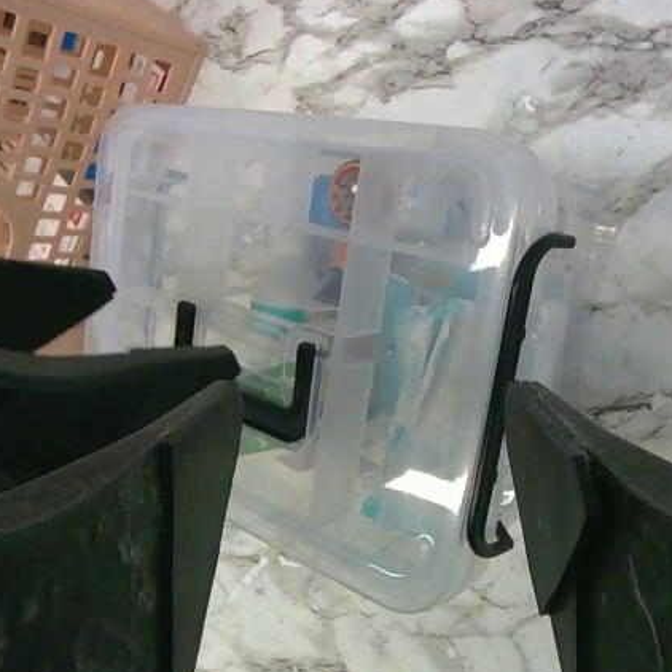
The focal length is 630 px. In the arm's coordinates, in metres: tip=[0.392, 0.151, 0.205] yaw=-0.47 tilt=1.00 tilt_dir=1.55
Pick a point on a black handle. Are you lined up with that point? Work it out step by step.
Black handle: at (513, 332)
Where the gripper would land if lowered vertically: (480, 370)
Offset right in the image ≈ 0.011 m
Offset up in the image ≈ 0.012 m
Image right, in the arm's axes = (cos(yaw), sin(yaw)) = (cos(-0.47), sin(-0.47)) = (0.892, -0.453)
Image up, in the arm's axes = (-sin(yaw), cos(yaw)) = (0.453, 0.892)
Move = offset right × image right + offset up × image up = 0.011 × (0.892, -0.453) + 0.012 × (0.453, 0.892) = (0.015, 0.006) m
New position = tip + move = (0.392, 0.151) + (0.015, 0.006) = (0.407, 0.157) m
Distance to move = √(0.015² + 0.006²) = 0.016 m
Lined up (within 0.02 m)? 0.016 < 0.02, so yes
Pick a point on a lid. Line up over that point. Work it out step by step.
Lid: at (363, 241)
Where the gripper would land if lowered vertically: (480, 370)
Offset right in the image ≈ -0.046 m
Offset up in the image ≈ 0.043 m
Image right, in the arm's axes = (cos(yaw), sin(yaw)) = (cos(-0.47), sin(-0.47)) = (0.892, -0.453)
Image up, in the arm's axes = (-sin(yaw), cos(yaw)) = (0.453, 0.892)
Move = offset right × image right + offset up × image up = -0.046 × (0.892, -0.453) + 0.043 × (0.453, 0.892) = (-0.022, 0.059) m
New position = tip + move = (0.392, 0.151) + (-0.022, 0.059) = (0.370, 0.210) m
Distance to move = √((-0.022)² + 0.059²) = 0.063 m
Lined up before moving (within 0.02 m)? 0.063 ≥ 0.02, so no
